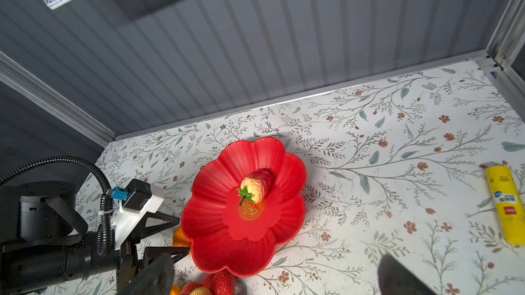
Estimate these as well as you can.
Q: does moving the red scalloped fruit bowl @ column 237, row 235 to the small yellow tube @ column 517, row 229 mean bringing it closer to the camera or farther from the camera? Format: JSON
A: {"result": "closer"}
Q: In this image, would the small yellow tube be right or left of the red scalloped fruit bowl @ column 237, row 235? Format: JSON
A: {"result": "right"}
